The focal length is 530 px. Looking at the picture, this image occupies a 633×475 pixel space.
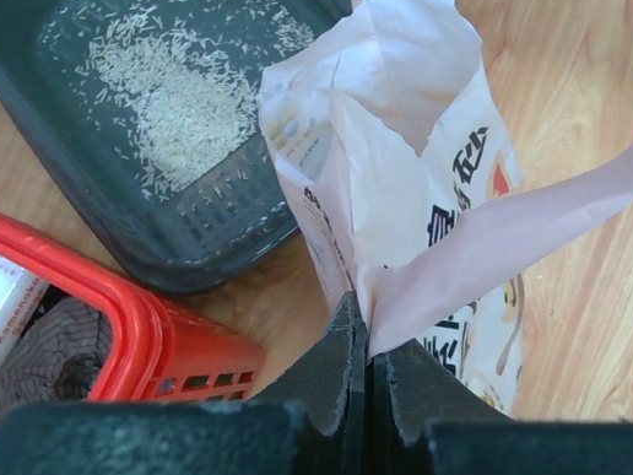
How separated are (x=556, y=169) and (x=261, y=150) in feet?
0.735

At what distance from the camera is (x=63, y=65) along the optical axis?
523 millimetres

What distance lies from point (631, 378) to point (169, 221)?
346 mm

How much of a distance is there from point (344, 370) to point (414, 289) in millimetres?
28

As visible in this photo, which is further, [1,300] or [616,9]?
[616,9]

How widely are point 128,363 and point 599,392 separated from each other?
1.058 ft

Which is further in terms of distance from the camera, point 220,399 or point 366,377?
point 220,399

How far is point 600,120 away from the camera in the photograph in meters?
0.392

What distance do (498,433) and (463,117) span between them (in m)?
0.187

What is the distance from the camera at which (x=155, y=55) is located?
0.499 m

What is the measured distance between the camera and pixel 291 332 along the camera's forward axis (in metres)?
0.423

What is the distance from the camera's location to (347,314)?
0.123 meters

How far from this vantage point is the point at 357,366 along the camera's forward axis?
9.3 centimetres

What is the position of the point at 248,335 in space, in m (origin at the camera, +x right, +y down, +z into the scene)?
(-0.053, 0.078, 0.431)

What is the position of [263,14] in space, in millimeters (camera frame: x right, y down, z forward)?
(-46, -199, 481)

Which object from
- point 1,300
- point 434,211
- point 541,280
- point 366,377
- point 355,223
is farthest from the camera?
point 541,280

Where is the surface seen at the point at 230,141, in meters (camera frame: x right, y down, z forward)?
(-0.072, -0.081, 0.461)

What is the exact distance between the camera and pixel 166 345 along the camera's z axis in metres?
0.204

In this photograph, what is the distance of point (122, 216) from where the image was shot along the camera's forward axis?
384 millimetres

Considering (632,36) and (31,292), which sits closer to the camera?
(31,292)

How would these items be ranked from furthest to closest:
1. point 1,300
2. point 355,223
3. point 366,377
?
1. point 1,300
2. point 355,223
3. point 366,377

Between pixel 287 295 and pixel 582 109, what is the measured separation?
10.86 inches

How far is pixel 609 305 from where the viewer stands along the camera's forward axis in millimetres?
366
